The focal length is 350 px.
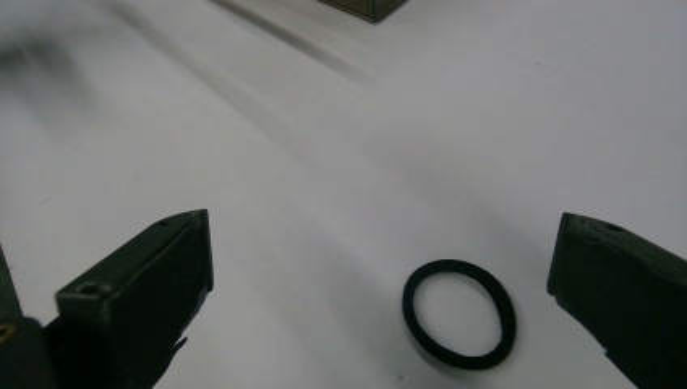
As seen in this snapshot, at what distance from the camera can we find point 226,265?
0.18m

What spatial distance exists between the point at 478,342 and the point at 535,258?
46mm

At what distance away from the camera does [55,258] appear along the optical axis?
0.20m

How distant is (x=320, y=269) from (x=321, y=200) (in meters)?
0.04

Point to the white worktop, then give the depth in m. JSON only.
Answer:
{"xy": [454, 122], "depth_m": 0.204}

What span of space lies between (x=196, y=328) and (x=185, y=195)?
0.08 m

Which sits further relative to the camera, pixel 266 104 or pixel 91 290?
pixel 266 104

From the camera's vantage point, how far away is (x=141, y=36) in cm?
32.0

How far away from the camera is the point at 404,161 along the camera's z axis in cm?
19.6

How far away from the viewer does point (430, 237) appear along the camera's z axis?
17.0 cm

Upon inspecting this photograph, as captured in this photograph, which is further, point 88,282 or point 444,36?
point 444,36

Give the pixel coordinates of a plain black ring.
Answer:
[457,313]

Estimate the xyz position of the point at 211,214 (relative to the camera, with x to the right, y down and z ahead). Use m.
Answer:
(-0.075, 0.012, 0.201)

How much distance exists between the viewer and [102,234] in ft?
0.68

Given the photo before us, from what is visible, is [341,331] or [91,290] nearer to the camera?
[91,290]

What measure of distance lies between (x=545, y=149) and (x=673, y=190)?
0.181 ft

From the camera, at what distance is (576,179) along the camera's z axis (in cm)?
17.1

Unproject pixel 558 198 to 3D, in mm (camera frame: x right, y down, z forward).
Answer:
(103, 2, 168)

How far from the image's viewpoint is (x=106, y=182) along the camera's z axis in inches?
9.04
